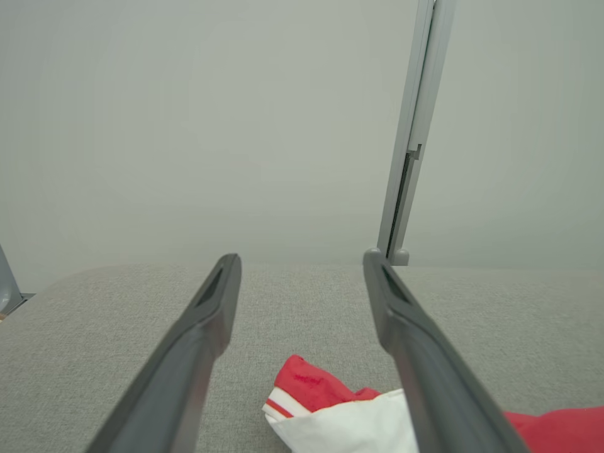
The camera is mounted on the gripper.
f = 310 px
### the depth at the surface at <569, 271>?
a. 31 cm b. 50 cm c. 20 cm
b

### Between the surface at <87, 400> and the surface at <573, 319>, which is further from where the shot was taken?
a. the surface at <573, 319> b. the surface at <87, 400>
a

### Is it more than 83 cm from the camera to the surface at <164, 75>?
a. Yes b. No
b

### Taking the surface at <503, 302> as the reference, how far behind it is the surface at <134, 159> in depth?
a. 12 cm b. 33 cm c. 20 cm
b

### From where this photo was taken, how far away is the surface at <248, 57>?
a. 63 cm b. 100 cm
a

